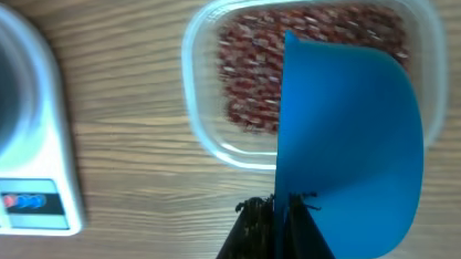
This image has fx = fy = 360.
Q1. To drag the bowl near (247,149) across to the scale near (20,199), does it go up or down in the image?
A1. Down

Q2. Which sideways move, left or right, gets the gripper away from the scale near (20,199)?
A2. Right

Q3. which direction does the bowl near (247,149) need to be dragged to reach the scale near (20,199), right or left?
A3. Left

